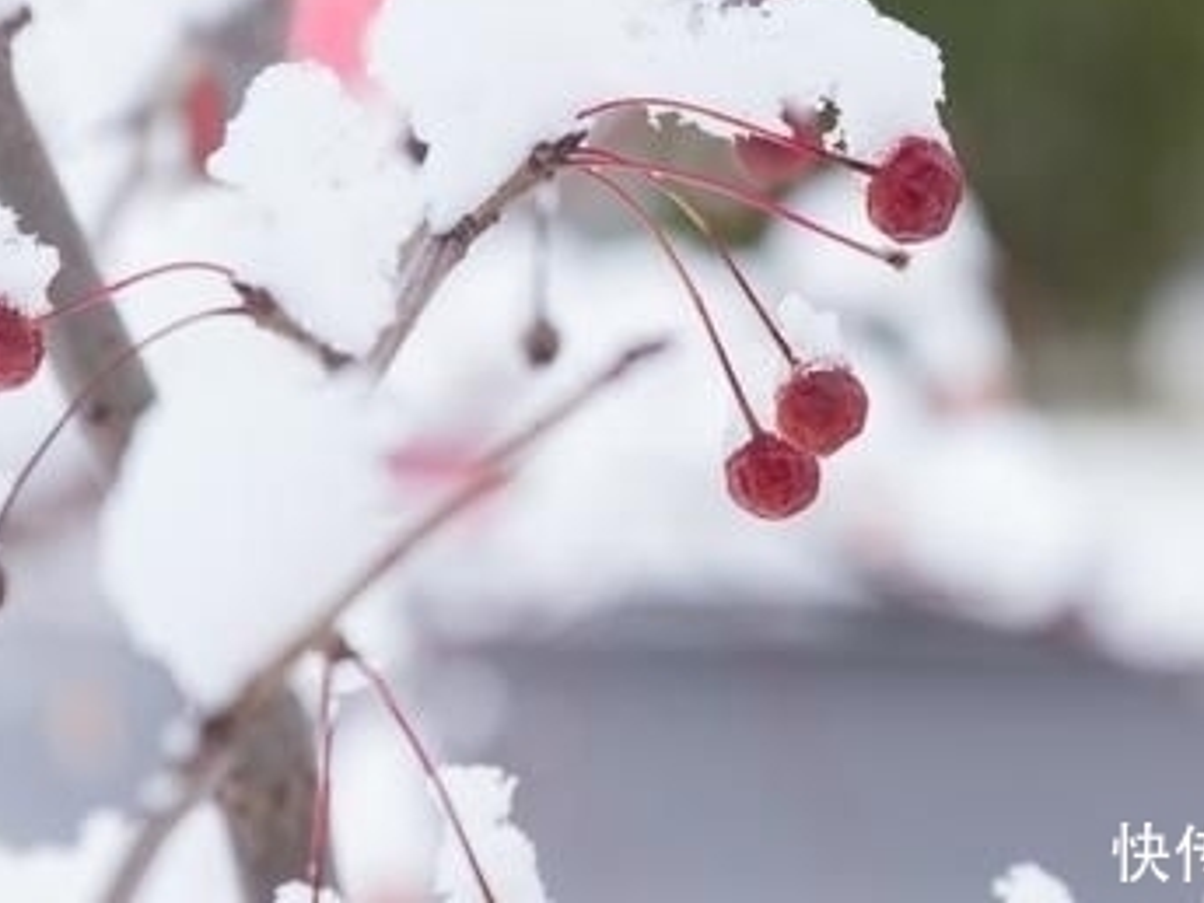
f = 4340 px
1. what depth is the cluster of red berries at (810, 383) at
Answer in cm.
46.9
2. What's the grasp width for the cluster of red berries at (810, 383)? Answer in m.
0.029
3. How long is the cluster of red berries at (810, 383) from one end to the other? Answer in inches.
1.7
